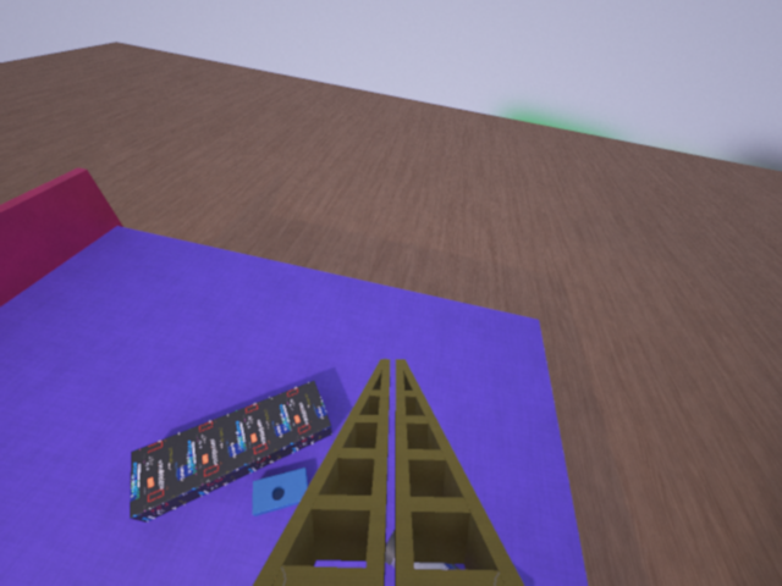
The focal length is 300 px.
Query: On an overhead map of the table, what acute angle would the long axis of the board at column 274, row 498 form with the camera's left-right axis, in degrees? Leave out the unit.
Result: 15
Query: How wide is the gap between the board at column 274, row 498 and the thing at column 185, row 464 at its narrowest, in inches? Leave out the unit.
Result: 0.6
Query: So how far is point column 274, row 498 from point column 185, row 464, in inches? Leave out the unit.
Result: 4.6
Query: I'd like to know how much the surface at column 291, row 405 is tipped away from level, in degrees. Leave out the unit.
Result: 0
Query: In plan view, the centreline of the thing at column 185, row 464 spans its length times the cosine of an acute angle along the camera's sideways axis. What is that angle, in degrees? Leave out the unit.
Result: 28
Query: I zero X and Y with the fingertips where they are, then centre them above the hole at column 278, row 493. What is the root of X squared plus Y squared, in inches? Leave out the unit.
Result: 4.0
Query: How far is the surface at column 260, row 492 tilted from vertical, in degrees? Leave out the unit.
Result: 90
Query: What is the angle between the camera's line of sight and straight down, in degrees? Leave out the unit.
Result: 43
